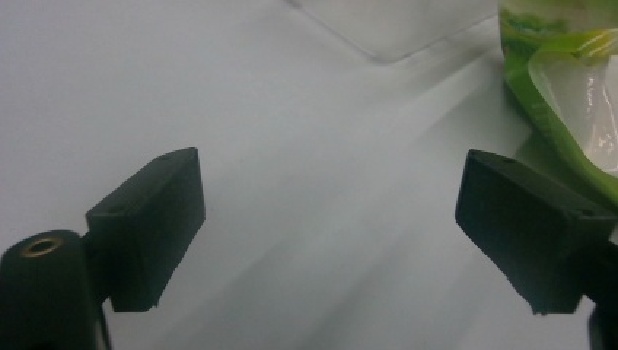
the surface at [397, 193] distance to camera: 15.7 cm
the surface at [351, 218] z distance from camera: 14.5 cm
est. distance the surface at [303, 229] to the surface at [397, 193]: 5.1 cm
viewer distance to the surface at [47, 56]: 19.5 cm
the surface at [303, 229] or the surface at [32, 92] farther away: The surface at [32, 92]
the surface at [249, 161]/the surface at [518, 238] farther from lens: The surface at [249, 161]
